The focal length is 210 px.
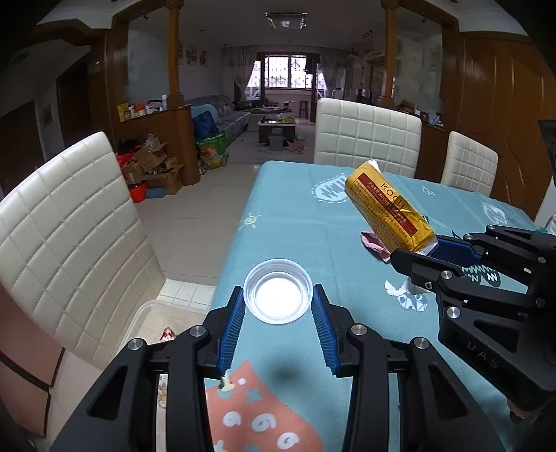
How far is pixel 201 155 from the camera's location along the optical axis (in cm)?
227.7

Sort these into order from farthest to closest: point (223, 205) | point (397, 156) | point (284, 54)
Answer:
point (284, 54)
point (223, 205)
point (397, 156)

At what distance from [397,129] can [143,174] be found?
2.170 m

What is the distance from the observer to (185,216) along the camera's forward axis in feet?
5.500

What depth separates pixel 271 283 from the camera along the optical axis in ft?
0.411

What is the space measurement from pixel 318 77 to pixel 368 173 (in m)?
5.904

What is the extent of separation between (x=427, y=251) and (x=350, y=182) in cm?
7.5

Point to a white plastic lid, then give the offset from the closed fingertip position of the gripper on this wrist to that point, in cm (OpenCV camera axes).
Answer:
(278, 296), offset (0.0, 0.0, -1.0)

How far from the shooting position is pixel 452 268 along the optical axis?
87 millimetres

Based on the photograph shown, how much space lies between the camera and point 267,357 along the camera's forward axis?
19.1 centimetres

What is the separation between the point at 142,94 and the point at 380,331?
277.3 cm

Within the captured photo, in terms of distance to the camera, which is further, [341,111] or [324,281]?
[341,111]

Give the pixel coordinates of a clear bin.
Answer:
(150,313)

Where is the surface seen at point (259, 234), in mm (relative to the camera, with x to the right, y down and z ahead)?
(-30, -3, 341)

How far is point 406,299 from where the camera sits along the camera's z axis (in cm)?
24.2

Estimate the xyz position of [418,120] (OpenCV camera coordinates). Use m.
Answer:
(0.498, -0.412, 0.554)

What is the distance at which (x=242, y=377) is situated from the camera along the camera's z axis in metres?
0.173

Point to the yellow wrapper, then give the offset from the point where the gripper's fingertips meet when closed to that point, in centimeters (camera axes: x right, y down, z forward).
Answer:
(387, 208), offset (7.3, -5.3, -0.2)

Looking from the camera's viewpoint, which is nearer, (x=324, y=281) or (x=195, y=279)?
(x=324, y=281)

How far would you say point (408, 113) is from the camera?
1624 mm
